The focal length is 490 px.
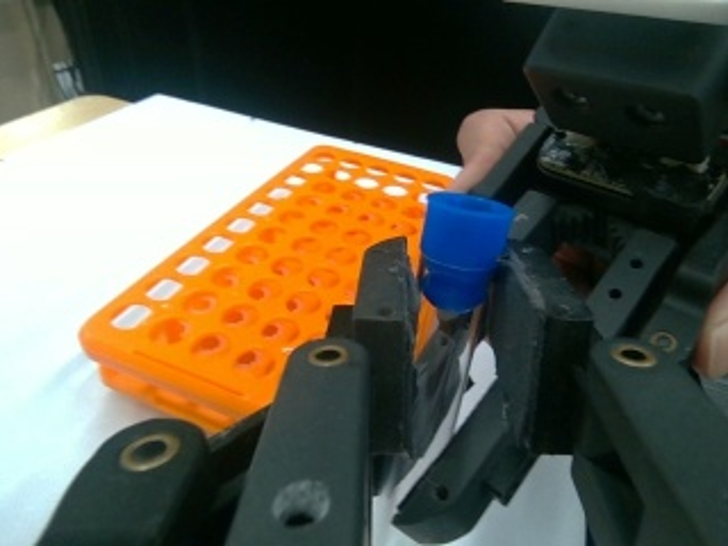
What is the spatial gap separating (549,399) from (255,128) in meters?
0.504

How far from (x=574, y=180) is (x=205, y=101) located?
4.492 feet

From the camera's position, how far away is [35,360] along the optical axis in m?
0.274

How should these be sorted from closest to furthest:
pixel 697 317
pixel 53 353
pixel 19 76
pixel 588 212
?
pixel 697 317, pixel 588 212, pixel 53 353, pixel 19 76

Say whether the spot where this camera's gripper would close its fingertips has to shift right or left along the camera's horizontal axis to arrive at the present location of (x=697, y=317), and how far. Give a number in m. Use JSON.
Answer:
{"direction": "right", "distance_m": 0.053}

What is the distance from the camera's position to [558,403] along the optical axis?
0.236 ft

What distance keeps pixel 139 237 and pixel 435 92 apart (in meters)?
0.818

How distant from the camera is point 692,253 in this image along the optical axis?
0.105 meters

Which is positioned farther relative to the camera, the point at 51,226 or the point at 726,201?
the point at 51,226

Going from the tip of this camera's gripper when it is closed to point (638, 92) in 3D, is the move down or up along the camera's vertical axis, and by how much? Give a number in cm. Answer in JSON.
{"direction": "up", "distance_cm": 4.8}

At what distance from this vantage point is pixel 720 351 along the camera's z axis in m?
0.102

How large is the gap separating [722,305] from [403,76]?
40.77 inches

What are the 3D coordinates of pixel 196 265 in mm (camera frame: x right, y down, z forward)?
(-97, -5, 295)

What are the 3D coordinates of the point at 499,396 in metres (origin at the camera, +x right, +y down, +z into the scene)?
(0.029, 0.027, 0.105)

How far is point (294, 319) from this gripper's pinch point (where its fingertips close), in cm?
14.1

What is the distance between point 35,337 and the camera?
0.940 feet

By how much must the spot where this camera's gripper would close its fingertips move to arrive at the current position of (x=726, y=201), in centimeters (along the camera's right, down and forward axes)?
(6.9, -2.4, 0.1)

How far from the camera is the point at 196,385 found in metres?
0.210

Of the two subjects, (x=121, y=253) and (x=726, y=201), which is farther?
(x=121, y=253)

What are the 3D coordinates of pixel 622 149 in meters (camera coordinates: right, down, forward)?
(0.071, -0.034, 0.130)

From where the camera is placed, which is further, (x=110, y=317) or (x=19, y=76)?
(x=19, y=76)

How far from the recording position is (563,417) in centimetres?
7.2

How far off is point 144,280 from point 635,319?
8.96 inches

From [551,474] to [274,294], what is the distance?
166 mm

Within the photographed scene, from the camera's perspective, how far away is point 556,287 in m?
0.076

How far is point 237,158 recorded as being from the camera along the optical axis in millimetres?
471

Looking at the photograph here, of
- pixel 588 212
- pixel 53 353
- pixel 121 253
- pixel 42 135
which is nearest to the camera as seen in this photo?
pixel 588 212
